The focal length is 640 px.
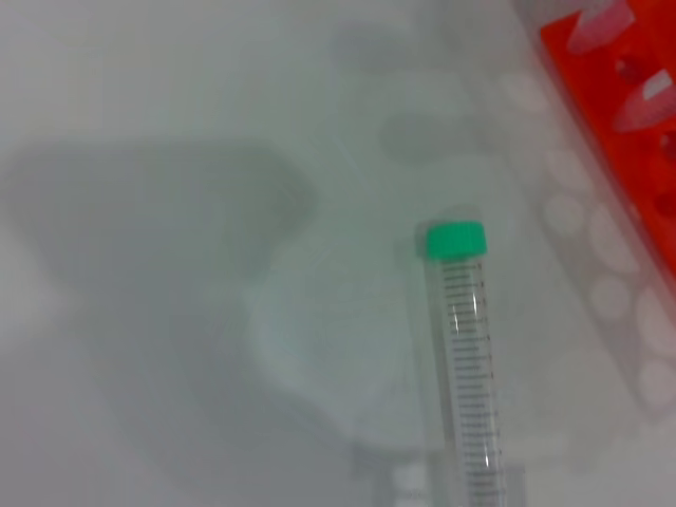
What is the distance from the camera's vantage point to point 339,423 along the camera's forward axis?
0.229m

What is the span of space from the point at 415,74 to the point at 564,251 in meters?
0.094

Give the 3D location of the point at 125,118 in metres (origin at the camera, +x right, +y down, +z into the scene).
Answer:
(-0.074, -0.050, 0.234)

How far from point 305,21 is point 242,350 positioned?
13.2 centimetres

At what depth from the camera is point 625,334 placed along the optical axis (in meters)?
0.259

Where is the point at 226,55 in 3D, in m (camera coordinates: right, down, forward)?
(-0.040, -0.077, 0.248)

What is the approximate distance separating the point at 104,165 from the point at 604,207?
19.7cm

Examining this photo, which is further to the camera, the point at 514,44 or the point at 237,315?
the point at 514,44

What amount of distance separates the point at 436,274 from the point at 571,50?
108 mm

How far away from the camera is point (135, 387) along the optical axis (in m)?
0.217

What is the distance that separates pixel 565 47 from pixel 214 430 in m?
0.203

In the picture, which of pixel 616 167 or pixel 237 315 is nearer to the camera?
pixel 237 315

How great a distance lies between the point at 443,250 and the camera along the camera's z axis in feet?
0.794

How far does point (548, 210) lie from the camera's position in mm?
262

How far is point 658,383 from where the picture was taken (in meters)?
0.259

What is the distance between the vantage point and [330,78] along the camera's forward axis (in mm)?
254

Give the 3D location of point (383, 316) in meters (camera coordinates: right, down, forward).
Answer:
(0.020, 0.022, 0.239)

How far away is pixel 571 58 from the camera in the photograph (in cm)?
26.4

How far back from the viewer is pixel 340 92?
0.833ft

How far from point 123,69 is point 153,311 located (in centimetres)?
9.0
